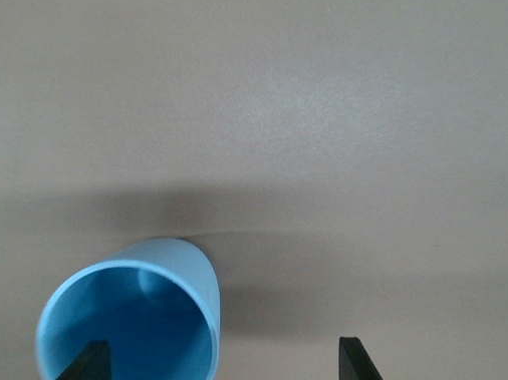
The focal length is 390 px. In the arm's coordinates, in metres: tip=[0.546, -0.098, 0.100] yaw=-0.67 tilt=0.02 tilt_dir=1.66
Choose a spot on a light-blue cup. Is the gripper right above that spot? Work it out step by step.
Light-blue cup: pixel (149, 299)
Where the gripper would land: (235, 277)
Error right in the picture ≈ -0.059 m
Error up in the picture ≈ -0.014 m
Picture right, in the arm's axes = (cos(yaw), sin(yaw)) = (cos(-0.67), sin(-0.67)) = (0.784, -0.621)
Picture up, in the arm's axes = (-sin(yaw), cos(yaw)) = (0.621, 0.784)
Move = error right · picture right + error up · picture up = -0.059 · (0.784, -0.621) + (-0.014) · (0.621, 0.784) = (-0.055, 0.026) m
Target = tip + move = (0.546, -0.098) + (-0.055, 0.026) = (0.491, -0.072) m
Length of the move = √((-0.055)² + 0.026²) = 0.061 m
Lined up (within 0.02 m)? 0.061 ≥ 0.02, so no
